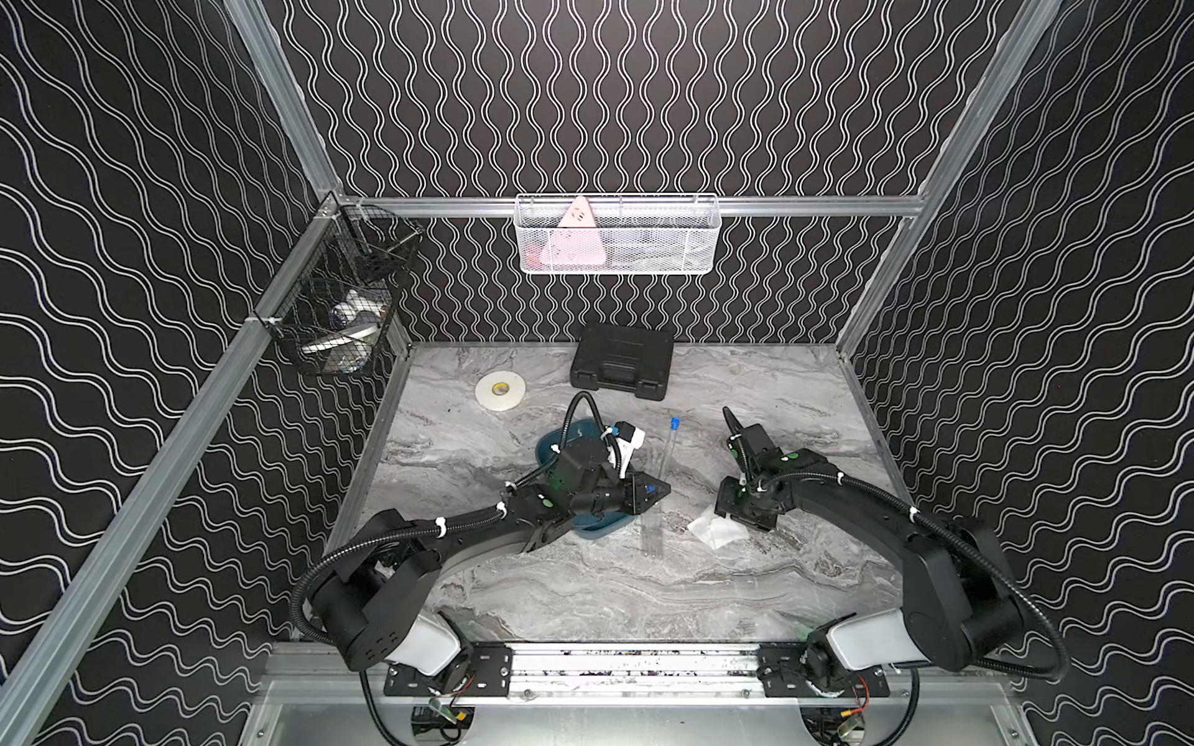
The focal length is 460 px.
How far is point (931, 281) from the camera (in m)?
0.95
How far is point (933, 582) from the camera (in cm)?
43.6
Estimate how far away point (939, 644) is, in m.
0.45
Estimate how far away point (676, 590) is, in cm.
84.6
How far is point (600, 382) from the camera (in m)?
1.11
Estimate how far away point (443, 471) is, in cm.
100.2
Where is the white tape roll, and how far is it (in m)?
(498, 390), 1.138 m
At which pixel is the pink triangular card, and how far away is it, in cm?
(576, 241), 88.0 cm
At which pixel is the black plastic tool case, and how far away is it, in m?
(634, 361), 1.140 m
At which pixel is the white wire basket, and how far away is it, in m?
(559, 234), 0.913 m
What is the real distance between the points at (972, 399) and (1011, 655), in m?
0.42
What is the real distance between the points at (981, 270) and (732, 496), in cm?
59.4
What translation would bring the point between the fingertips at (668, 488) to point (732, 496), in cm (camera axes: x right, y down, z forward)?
11.4, 1.6, 1.4
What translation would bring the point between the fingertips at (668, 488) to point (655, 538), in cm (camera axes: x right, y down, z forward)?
-1.0, 11.8, 10.2
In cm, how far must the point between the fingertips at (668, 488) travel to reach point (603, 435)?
15.7
